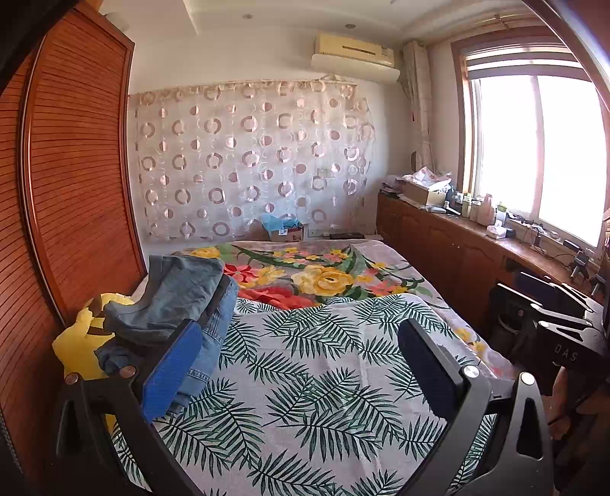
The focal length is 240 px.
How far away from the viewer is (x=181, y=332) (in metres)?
0.091

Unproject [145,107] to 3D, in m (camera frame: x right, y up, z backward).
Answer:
(-1.396, 1.351, -1.467)

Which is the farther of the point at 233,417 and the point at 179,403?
the point at 233,417

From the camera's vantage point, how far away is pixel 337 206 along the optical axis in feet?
7.246

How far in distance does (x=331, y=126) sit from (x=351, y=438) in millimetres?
2206

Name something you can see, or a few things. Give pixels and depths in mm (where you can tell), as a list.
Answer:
- bed [381, 263]: 1329 mm
- wooden wardrobe [76, 171]
- yellow cushion [76, 343]
- leaf-print spread [305, 362]: 394 mm

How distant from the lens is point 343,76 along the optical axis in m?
1.723

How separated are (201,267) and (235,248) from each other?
1039mm

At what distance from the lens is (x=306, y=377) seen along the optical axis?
1.189ft

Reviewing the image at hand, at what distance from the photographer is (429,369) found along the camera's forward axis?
76 mm

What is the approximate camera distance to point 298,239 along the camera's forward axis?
6.511ft

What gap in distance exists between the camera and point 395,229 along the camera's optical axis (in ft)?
6.747

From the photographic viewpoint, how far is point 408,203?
1.833 m

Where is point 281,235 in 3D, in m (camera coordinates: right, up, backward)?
(-0.154, 0.182, -1.983)

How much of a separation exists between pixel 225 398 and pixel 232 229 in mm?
1919

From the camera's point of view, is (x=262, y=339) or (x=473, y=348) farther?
(x=473, y=348)

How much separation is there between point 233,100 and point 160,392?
2177mm

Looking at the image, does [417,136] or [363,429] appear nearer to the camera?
[363,429]
